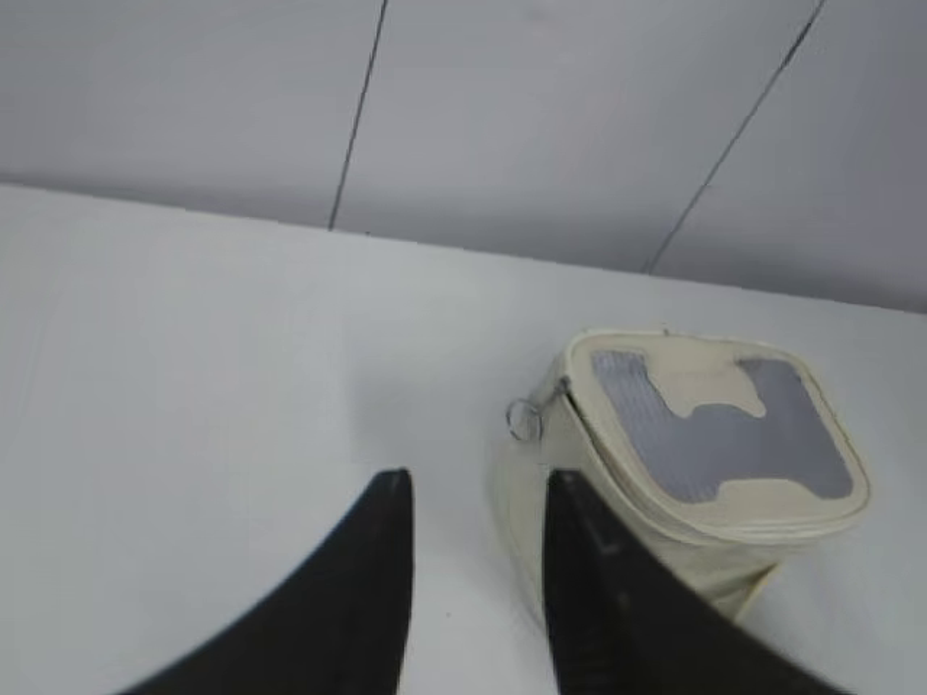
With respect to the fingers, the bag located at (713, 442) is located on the right.
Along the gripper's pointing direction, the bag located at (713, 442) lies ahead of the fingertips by 25.6cm.
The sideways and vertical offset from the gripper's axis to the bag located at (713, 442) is 13.7cm to the right and 13.2cm down.
